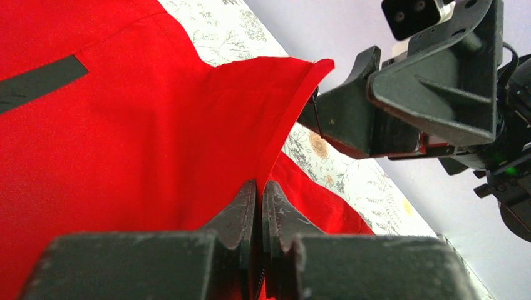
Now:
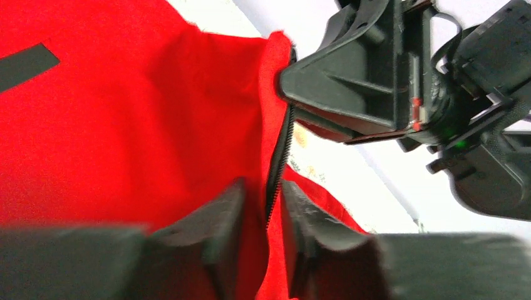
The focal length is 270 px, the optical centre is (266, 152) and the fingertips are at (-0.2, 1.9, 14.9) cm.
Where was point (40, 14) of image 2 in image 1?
[74, 28]
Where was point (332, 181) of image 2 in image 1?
[351, 192]
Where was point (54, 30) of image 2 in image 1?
[85, 43]
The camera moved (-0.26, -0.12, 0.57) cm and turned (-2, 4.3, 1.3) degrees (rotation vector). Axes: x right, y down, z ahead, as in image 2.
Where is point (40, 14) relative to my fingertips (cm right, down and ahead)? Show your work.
In image 1: (74, 28)
Lens distortion: small
Without the rotation = (74, 28) rotated by (2, -4.3, -1.3) degrees = (35, 13)
Disparity in x = 35 - 40 = -5 px, too small to triangulate
Depth ≈ 16.7 cm
Right of the camera ≈ -14.2 cm
Down from the camera ≈ -8.7 cm
From the fingertips = (right, down, depth) - fingertips = (-14.2, -8.7, 16.7) - (-0.2, 1.9, 14.9) = (-14.0, -10.6, 1.8) cm
Between the fingers? no
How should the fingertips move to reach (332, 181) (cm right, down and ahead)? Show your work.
In image 1: (351, 192)
Lens distortion: small
Without the rotation = (351, 192) rotated by (2, -4.3, -1.3) degrees = (330, 180)
Disparity in x = 330 - 332 = -2 px, too small to triangulate
Depth ≈ 37.1 cm
Right of the camera = (x - centre x) * depth / focal length = (332 - 266) * 37.1 / 270 = 9.1 cm
Down from the camera = (y - centre y) * depth / focal length = (181 - 152) * 37.1 / 270 = 4.0 cm
From the fingertips = (right, down, depth) - fingertips = (9.1, 4.0, 37.1) - (-0.2, 1.9, 14.9) = (9.3, 2.1, 22.2) cm
Between the fingers? no
